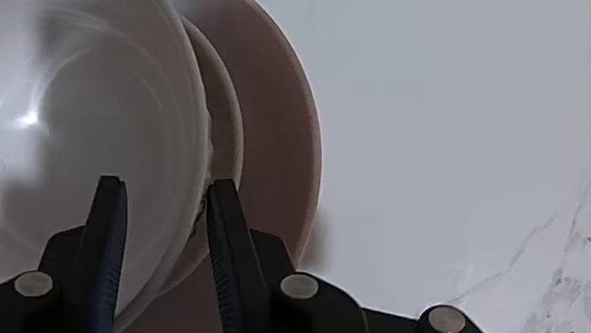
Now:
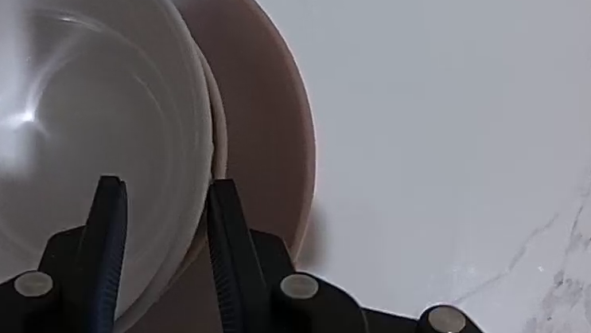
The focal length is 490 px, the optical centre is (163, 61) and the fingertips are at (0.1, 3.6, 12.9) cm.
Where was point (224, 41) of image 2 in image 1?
[233, 47]
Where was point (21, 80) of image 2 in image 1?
[27, 80]
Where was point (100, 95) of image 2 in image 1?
[105, 96]
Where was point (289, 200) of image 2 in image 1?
[293, 202]
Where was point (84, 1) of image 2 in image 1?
[88, 3]
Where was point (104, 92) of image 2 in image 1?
[109, 93]
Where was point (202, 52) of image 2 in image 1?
[218, 59]
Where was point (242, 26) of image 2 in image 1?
[250, 34]
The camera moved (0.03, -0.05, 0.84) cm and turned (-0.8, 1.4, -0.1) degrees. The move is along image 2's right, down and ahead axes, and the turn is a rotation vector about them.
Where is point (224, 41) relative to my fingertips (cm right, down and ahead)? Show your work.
Match in image 1: (233, 47)
Lens distortion: small
With the camera's turn undone = (233, 47) rotated by (0.8, -1.4, 0.1) degrees = (221, 40)
Shift in x = 221 - 224 = -3 px, too small to triangulate
Depth ≈ 14.2 cm
Right of the camera = (x - centre x) · depth / focal length = (224 - 163) · 14.2 / 490 = 1.8 cm
Down from the camera = (y - centre y) · depth / focal length = (41 - 61) · 14.2 / 490 = -0.6 cm
From the fingertips = (right, down, depth) - fingertips = (1.8, -0.6, 14.2) - (0.1, 3.6, 12.9) = (1.7, -4.2, 1.3) cm
Between the fingers? no
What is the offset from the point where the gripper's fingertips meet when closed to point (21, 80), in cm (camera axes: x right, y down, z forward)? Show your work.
Match in image 1: (27, 80)
Lens distortion: small
With the camera's turn undone = (27, 80) rotated by (0.8, -1.4, 0.1) degrees = (14, 73)
Shift in x = 14 - 21 = -7 px, too small to triangulate
Depth ≈ 16.5 cm
Right of the camera = (x - centre x) · depth / focal length = (21 - 163) · 16.5 / 490 = -4.8 cm
Down from the camera = (y - centre y) · depth / focal length = (80 - 61) · 16.5 / 490 = 0.6 cm
From the fingertips = (right, down, depth) - fingertips = (-4.8, 0.6, 16.5) - (0.1, 3.6, 12.9) = (-4.9, -3.0, 3.6) cm
Between the fingers? no
